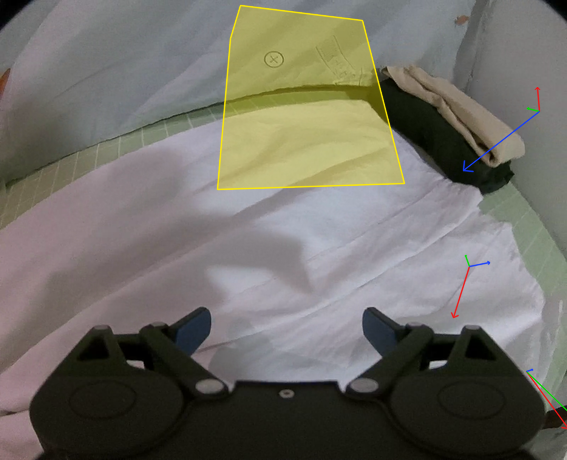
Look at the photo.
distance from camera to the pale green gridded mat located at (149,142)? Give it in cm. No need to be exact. 30 centimetres
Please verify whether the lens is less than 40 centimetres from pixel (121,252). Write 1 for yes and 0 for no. 1
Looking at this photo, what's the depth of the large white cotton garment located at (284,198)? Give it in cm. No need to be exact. 28 centimetres
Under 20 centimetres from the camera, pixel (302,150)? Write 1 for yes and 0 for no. 0
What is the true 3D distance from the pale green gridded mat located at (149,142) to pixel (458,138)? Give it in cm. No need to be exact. 46 centimetres
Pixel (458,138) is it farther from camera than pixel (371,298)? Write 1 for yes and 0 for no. 1
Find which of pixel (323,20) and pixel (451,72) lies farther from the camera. pixel (451,72)
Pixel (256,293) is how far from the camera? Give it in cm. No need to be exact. 21 centimetres
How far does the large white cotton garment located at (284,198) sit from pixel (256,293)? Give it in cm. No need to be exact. 11 centimetres
